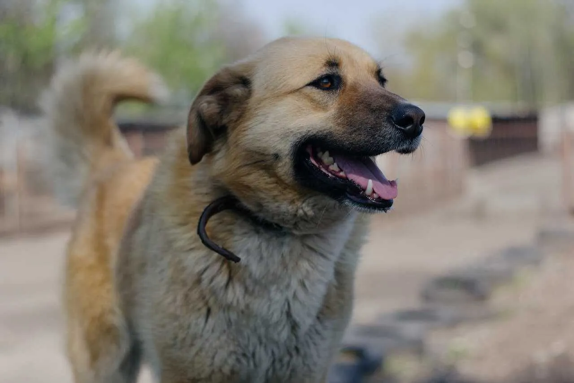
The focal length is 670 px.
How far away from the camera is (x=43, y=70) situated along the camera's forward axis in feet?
71.9

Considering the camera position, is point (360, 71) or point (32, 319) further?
point (32, 319)

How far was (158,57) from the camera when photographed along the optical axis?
32.3 m

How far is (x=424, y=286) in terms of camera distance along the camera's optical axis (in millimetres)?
7445

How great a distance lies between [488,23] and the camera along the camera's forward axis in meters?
52.1

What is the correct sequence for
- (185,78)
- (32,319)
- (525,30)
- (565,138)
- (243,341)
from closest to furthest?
(243,341)
(32,319)
(565,138)
(185,78)
(525,30)

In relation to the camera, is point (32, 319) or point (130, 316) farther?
point (32, 319)

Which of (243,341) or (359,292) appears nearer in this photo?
(243,341)

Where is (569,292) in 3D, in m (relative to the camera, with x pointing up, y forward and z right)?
(-0.88, 5.86, 2.46)

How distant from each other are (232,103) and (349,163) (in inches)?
20.6

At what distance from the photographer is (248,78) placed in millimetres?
2713

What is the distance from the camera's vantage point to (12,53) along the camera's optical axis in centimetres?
1861

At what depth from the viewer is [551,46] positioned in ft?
171

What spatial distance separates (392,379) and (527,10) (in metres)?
51.3

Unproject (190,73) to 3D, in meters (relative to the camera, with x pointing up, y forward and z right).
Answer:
(5.75, 32.81, -4.69)

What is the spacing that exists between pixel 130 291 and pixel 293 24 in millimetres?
42392

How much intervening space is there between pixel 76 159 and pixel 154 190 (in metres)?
1.33

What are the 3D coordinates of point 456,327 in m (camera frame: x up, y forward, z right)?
(-1.14, 5.63, 1.42)

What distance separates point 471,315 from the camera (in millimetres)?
5902

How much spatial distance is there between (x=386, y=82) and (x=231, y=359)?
1417 mm

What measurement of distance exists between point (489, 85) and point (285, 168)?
5817 centimetres

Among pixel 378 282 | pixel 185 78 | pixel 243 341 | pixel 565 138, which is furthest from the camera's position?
pixel 185 78

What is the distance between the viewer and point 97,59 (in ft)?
12.9
